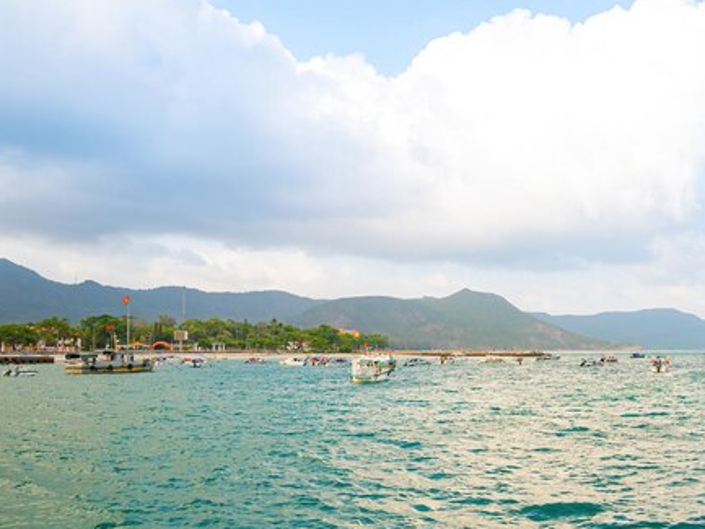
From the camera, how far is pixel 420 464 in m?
31.1

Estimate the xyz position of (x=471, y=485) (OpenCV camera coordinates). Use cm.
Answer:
(493, 922, 2619)

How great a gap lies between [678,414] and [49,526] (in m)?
49.9

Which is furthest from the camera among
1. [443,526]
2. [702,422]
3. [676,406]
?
[676,406]

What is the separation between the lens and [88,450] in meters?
36.0

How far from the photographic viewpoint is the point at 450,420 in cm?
5038

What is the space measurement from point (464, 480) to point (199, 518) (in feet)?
38.5

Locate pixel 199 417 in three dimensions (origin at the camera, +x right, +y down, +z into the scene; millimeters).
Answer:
(-12956, 13056, 53931)

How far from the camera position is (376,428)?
45.9 m

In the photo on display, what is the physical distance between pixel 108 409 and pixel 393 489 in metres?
43.3

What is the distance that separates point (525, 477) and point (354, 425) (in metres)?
22.1

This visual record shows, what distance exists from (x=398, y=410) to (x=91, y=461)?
106 feet

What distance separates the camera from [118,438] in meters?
40.6

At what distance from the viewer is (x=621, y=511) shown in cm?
2164

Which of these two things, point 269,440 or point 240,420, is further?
point 240,420

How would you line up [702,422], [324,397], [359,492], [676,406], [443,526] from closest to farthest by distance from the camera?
1. [443,526]
2. [359,492]
3. [702,422]
4. [676,406]
5. [324,397]

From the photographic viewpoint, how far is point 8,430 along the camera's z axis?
4468 centimetres

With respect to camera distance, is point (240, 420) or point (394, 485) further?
point (240, 420)

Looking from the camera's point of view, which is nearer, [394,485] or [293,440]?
[394,485]

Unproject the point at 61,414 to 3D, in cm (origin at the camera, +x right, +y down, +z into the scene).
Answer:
(-2558, 1325, 5601)

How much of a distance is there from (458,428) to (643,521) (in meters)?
25.1

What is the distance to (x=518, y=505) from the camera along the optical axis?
22.7m

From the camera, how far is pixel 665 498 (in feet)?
77.2
